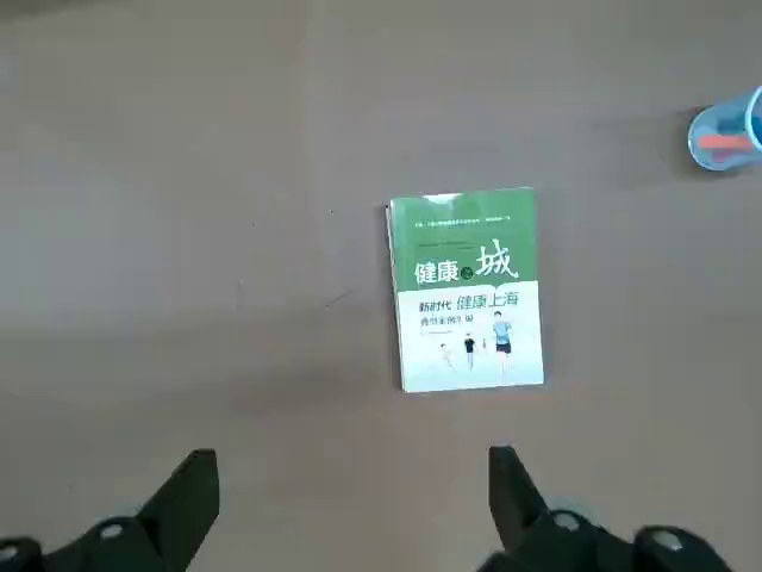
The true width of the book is 175 mm.
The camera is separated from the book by 558 mm.
